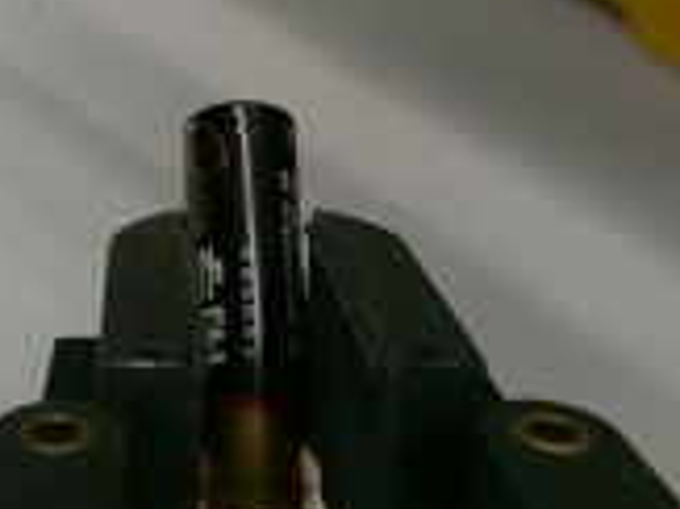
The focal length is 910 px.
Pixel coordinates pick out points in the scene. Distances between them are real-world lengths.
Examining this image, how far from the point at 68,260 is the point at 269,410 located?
4.05 inches

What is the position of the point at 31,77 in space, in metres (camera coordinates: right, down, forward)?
(-0.069, -0.040, 0.195)

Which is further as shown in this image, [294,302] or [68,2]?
[68,2]

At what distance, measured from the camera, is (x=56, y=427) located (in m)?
0.068

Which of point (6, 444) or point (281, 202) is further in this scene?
point (281, 202)

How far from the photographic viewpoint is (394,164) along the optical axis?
20.0 centimetres

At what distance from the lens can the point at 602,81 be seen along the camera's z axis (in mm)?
221

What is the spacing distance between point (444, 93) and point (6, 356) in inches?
4.43

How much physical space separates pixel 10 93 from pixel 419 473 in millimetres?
151

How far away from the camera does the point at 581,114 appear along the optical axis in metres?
0.215

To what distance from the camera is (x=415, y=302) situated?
8.5 centimetres

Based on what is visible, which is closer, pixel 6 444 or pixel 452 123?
pixel 6 444

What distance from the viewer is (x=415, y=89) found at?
211 mm

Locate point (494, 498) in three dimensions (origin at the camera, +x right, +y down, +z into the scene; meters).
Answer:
(0.011, 0.018, 0.069)

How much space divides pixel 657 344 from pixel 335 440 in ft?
0.400

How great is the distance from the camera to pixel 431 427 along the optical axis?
0.075 m

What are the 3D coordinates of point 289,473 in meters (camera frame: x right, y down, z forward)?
(-0.005, 0.020, 0.086)

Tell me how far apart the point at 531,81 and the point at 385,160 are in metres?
0.042

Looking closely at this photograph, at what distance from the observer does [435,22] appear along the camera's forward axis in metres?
0.222

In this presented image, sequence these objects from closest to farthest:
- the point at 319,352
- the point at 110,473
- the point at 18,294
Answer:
the point at 110,473
the point at 319,352
the point at 18,294

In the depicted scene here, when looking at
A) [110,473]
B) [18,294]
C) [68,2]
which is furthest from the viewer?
[68,2]

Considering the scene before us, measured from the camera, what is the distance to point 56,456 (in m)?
0.064
